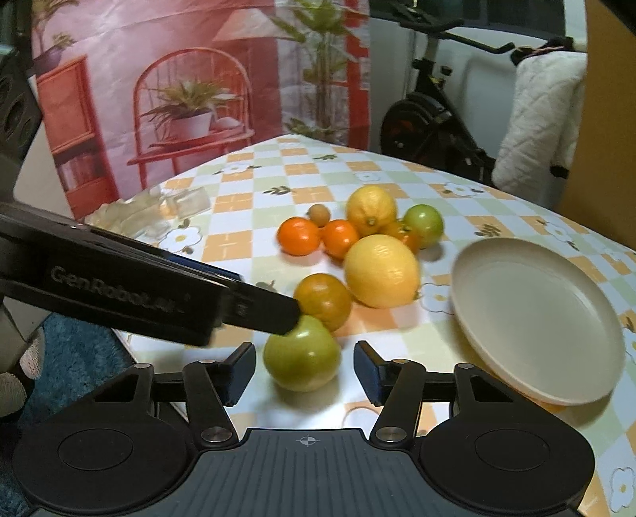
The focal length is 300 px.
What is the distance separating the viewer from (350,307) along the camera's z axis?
21.1 cm

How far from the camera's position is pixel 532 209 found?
38.3cm

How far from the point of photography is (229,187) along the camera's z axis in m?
0.443

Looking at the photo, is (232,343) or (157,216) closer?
(232,343)

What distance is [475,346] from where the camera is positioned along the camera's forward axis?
178mm

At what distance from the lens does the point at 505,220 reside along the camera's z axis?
0.348 metres

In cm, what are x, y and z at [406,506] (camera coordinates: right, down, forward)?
(1.7, 3.8, 3.7)

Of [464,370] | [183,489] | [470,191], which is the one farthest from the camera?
[470,191]

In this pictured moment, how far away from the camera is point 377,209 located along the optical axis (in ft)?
0.899

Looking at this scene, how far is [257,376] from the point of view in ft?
0.643

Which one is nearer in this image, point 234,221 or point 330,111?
point 234,221

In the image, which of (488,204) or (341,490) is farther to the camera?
(488,204)

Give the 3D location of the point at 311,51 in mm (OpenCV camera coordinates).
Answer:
(18, -826, 854)

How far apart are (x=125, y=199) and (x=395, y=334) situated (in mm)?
1049

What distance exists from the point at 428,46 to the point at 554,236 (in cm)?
110.1

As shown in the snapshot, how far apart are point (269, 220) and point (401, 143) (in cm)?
120.9

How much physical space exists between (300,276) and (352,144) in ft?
3.490

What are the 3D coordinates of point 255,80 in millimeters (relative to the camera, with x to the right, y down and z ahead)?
(-174, -689, 859)

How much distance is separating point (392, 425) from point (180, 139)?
1070 mm

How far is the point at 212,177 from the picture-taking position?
0.487 metres

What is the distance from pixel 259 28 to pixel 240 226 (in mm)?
878

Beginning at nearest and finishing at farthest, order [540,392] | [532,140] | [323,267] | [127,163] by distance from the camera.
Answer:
[540,392] → [323,267] → [532,140] → [127,163]

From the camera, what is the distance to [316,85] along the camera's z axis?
0.946m
